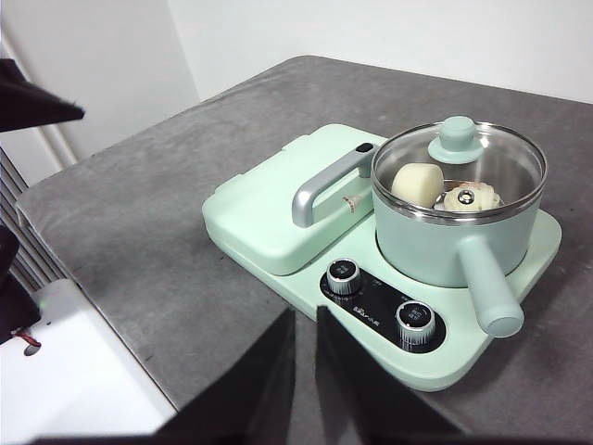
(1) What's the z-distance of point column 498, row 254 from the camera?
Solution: 14.6 in
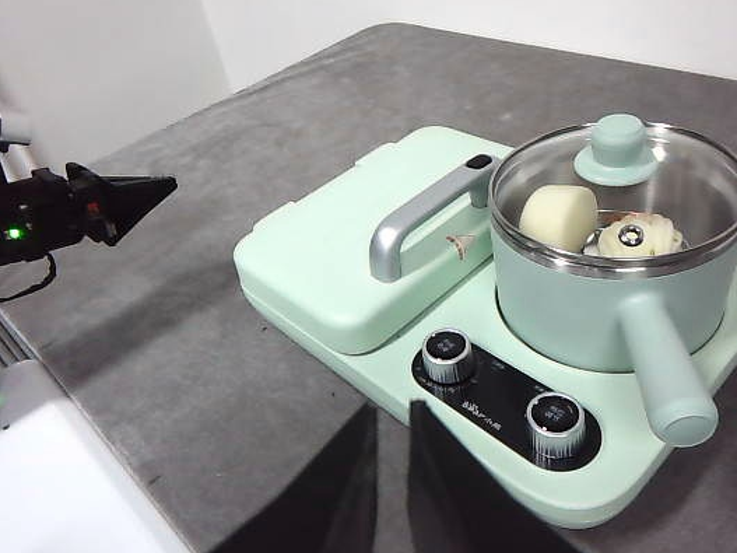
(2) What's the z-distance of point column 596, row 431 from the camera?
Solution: 14.3 in
